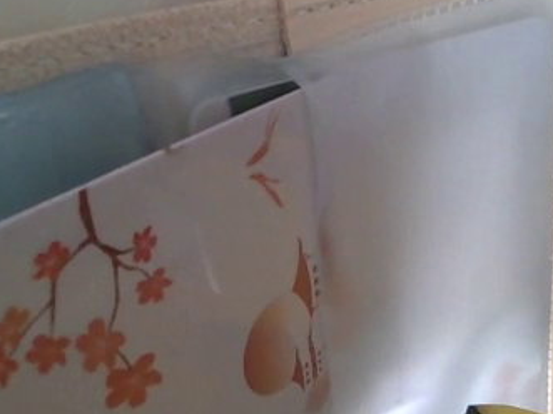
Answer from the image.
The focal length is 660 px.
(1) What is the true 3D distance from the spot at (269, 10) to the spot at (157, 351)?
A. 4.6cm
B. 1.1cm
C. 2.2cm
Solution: A
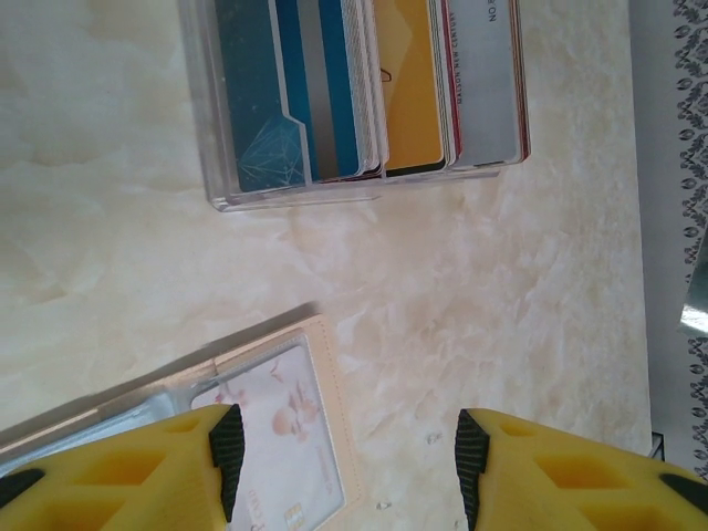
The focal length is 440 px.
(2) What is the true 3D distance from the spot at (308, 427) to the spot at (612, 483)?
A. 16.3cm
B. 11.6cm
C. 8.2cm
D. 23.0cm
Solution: A
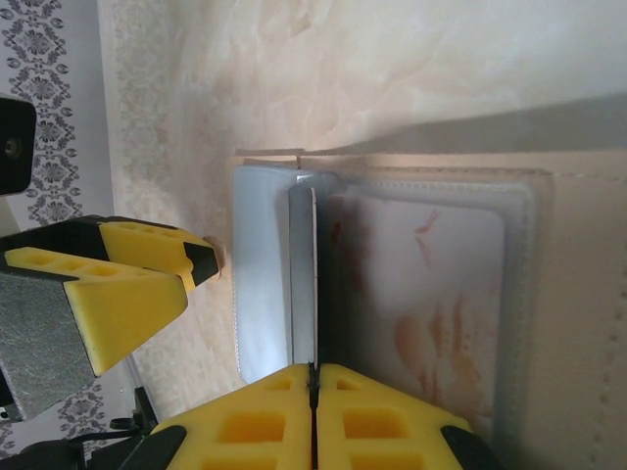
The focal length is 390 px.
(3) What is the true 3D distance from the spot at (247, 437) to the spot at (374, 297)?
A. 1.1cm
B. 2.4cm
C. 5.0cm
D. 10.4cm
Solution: C
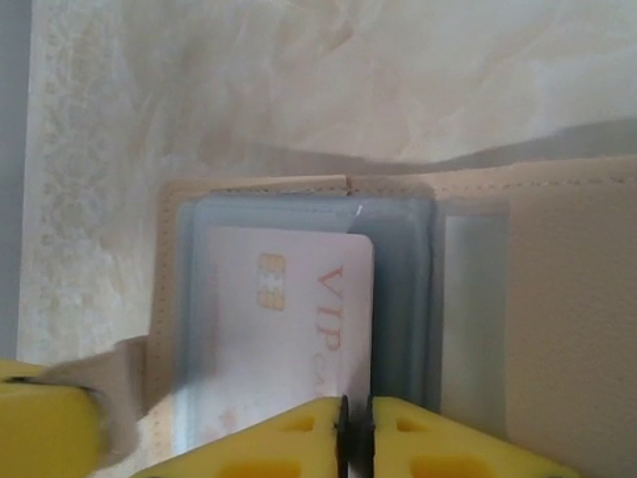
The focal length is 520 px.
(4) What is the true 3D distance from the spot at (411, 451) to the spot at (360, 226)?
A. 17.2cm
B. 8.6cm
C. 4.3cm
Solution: C
